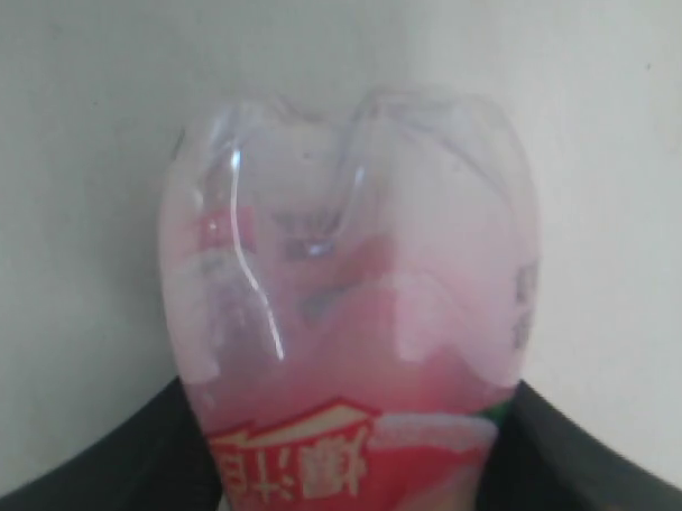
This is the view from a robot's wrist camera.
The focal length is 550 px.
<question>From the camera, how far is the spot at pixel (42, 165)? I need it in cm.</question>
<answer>12.6</answer>
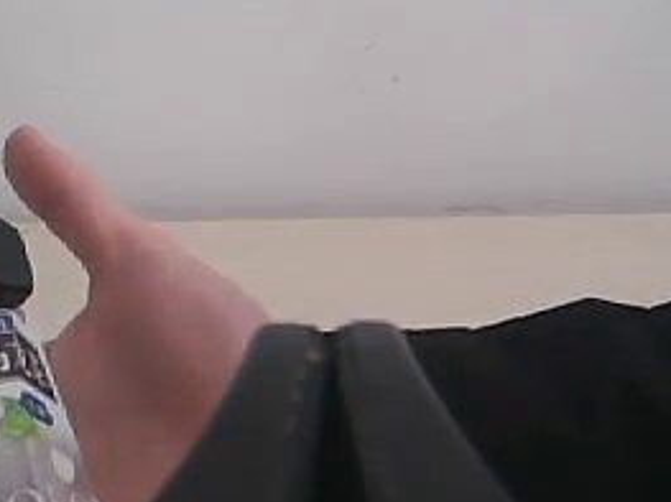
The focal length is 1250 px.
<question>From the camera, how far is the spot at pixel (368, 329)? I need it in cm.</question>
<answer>11.6</answer>
